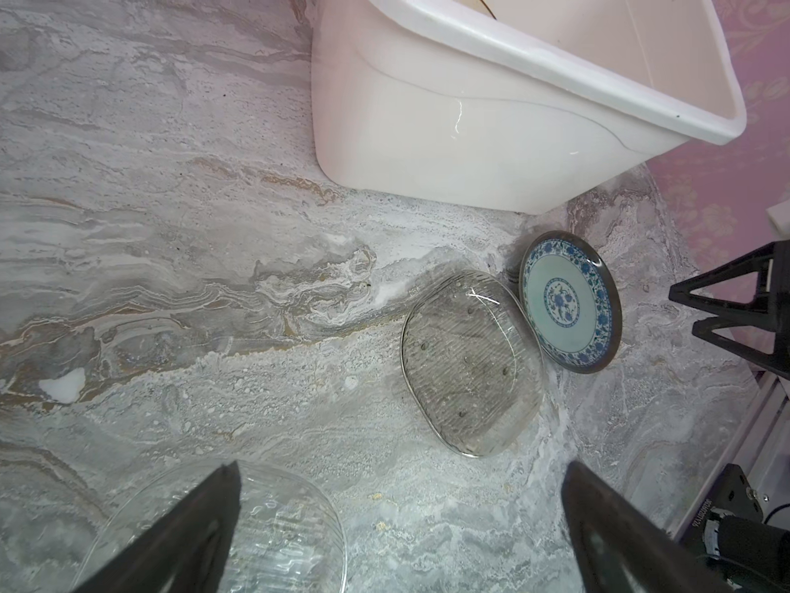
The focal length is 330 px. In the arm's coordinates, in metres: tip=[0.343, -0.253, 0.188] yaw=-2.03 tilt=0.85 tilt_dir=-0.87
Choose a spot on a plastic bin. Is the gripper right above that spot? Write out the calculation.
Plastic bin: at (443, 134)
Spot straight below the gripper: (307, 430)
Offset right in the image ≈ 0.064 m
Offset up in the image ≈ 0.187 m
Image right, in the arm's axes = (cos(yaw), sin(yaw)) = (cos(-2.03), sin(-2.03)) = (-0.443, -0.896)
Image up, in the arm's axes = (-sin(yaw), cos(yaw)) = (0.896, -0.443)
Move = offset right * image right + offset up * image up = 0.064 * (-0.443, -0.896) + 0.187 * (0.896, -0.443) = (0.139, -0.140) m
Target = tip + move = (0.343, -0.253) + (0.139, -0.140) = (0.482, -0.393) m
Length of the move = sqrt(0.139^2 + (-0.140)^2) = 0.197 m
Lined up (within 0.02 m)? 0.197 >= 0.02, so no
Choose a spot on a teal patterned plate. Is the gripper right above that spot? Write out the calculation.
Teal patterned plate: at (569, 307)
Spot straight below the gripper: (307, 430)
Offset right in the image ≈ 0.284 m
Offset up in the image ≈ 0.113 m
Image right, in the arm's axes = (cos(yaw), sin(yaw)) = (cos(-2.03), sin(-2.03)) = (-0.443, -0.896)
Image up, in the arm's axes = (-sin(yaw), cos(yaw)) = (0.896, -0.443)
Move = offset right * image right + offset up * image up = 0.284 * (-0.443, -0.896) + 0.113 * (0.896, -0.443) = (-0.025, -0.305) m
Target = tip + move = (0.343, -0.253) + (-0.025, -0.305) = (0.318, -0.558) m
Length of the move = sqrt((-0.025)^2 + (-0.305)^2) = 0.306 m
Lined up (within 0.02 m)? 0.306 >= 0.02, so no
